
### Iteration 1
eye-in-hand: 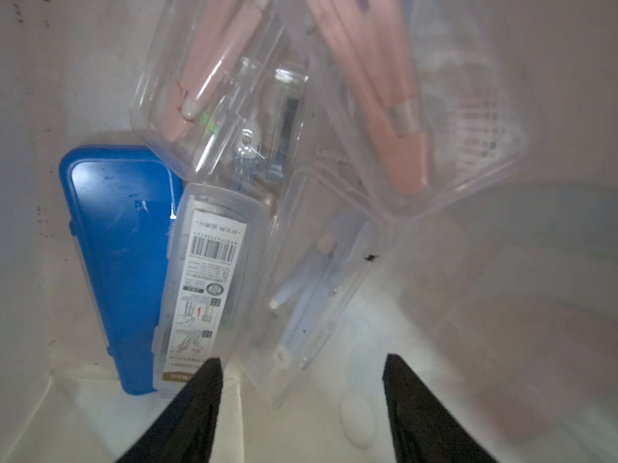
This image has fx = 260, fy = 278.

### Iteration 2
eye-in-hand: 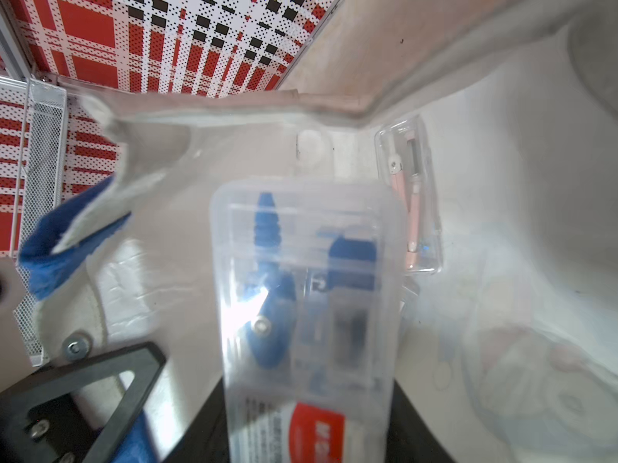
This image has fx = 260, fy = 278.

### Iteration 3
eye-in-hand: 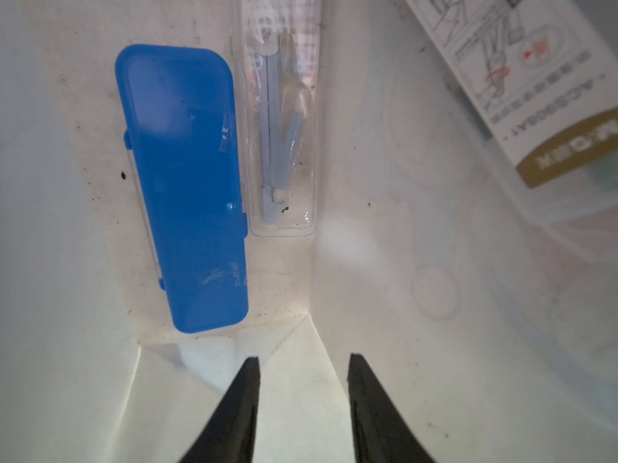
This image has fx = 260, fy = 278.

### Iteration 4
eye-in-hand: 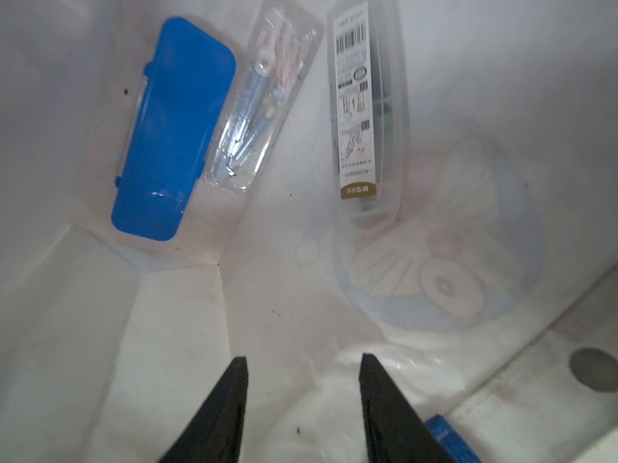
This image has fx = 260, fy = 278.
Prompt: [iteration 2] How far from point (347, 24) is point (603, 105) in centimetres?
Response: It comes to 32cm.

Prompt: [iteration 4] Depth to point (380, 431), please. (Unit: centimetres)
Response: The depth is 8cm.

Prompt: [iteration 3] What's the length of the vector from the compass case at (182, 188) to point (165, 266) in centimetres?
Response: Roughly 6cm in a straight line.

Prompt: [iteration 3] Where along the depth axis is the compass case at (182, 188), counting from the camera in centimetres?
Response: I'd say 16cm.

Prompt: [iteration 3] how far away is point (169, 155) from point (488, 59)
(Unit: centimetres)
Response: Straight line: 15cm.

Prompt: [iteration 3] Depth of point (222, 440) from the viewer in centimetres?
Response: That's 6cm.

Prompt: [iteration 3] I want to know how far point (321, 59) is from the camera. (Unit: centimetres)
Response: Depth: 14cm.

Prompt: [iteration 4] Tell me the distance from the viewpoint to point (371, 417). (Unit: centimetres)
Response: The depth is 9cm.

